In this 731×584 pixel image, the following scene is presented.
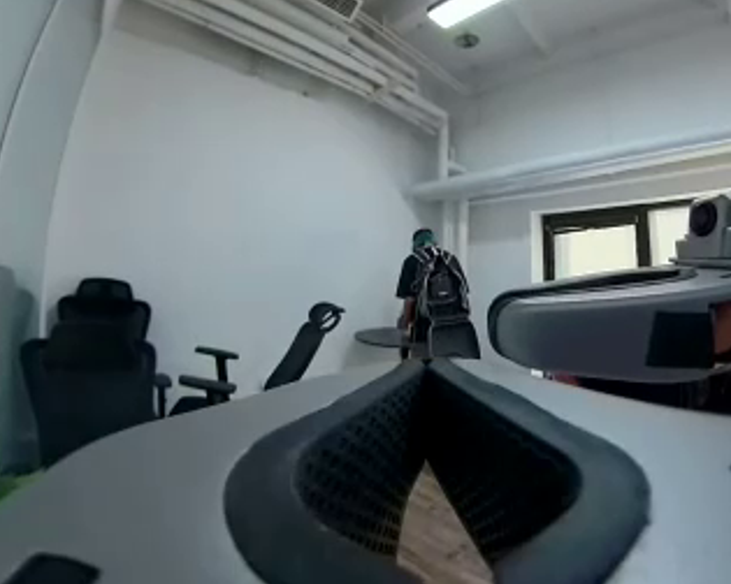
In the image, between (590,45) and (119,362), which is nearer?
(119,362)

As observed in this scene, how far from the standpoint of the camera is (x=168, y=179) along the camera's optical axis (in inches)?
79.10

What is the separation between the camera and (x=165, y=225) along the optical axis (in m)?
2.041

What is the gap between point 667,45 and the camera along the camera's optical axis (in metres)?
1.601

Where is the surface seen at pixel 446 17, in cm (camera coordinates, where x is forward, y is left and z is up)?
(160.3, -44.3, 161.4)

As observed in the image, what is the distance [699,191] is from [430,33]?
261.3cm

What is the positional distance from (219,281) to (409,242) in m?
1.802

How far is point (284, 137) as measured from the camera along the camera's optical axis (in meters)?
2.464

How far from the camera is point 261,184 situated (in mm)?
2396

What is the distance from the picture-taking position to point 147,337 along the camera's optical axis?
2032 millimetres

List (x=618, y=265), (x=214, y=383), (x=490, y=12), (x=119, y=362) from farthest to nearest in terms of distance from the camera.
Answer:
(x=618, y=265), (x=490, y=12), (x=214, y=383), (x=119, y=362)

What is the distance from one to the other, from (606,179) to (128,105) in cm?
348.8

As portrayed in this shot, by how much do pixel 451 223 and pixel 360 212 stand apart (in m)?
0.940

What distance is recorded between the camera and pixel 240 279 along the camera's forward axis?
2377 mm

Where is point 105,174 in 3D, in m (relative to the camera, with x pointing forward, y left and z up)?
(1.771, 1.527, 0.571)

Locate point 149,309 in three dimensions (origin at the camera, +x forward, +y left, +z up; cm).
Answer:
(198.2, 124.4, -15.1)

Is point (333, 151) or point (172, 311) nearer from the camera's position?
point (172, 311)

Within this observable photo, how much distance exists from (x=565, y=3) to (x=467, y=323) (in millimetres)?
2527

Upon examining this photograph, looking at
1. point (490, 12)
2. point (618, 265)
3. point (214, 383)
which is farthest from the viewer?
point (618, 265)

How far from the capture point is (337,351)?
2914mm

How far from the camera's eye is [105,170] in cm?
176.7

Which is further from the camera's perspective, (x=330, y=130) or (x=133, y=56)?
(x=330, y=130)

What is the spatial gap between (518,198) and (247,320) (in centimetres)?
249.1
